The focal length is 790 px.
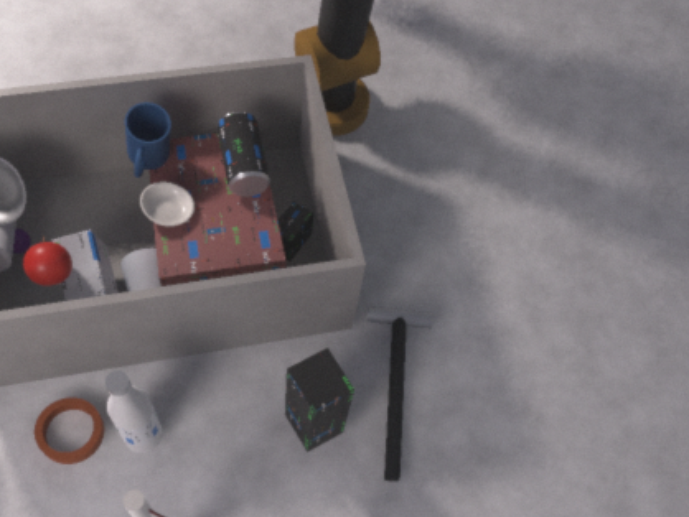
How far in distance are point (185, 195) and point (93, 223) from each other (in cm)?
23.3

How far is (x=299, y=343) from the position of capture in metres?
1.31

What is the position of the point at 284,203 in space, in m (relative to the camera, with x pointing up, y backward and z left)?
(0.099, -1.448, 0.109)

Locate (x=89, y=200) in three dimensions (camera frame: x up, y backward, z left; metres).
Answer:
(0.103, -1.418, 0.453)

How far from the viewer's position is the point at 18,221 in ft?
4.54

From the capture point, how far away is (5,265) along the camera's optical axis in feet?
4.09

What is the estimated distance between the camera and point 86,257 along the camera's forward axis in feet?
4.01

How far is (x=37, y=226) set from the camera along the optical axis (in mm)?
1382

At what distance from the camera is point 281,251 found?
1.21 m

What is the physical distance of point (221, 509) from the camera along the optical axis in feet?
3.83

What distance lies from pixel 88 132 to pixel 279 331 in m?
0.47

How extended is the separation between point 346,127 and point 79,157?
0.49 m

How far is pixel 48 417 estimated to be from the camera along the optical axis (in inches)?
47.15

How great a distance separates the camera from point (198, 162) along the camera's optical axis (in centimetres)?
133.7

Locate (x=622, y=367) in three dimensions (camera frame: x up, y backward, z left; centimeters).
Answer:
(-18.7, -134.1, -47.2)
